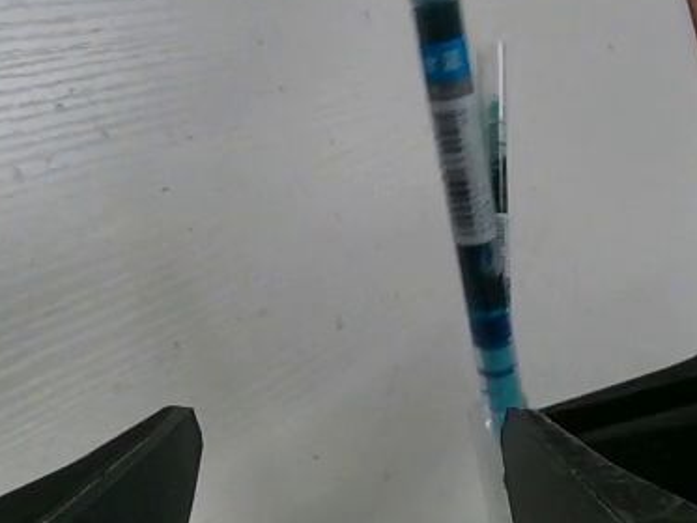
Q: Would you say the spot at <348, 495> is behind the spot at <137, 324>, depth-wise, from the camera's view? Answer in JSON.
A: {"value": true}
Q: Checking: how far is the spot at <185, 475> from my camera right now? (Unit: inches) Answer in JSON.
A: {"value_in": 5.4}
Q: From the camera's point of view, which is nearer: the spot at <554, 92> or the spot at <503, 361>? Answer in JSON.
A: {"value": "spot at <503, 361>"}
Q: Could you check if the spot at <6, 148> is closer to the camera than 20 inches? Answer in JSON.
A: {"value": true}
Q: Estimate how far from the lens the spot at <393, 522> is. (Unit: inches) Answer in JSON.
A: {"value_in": 11.2}
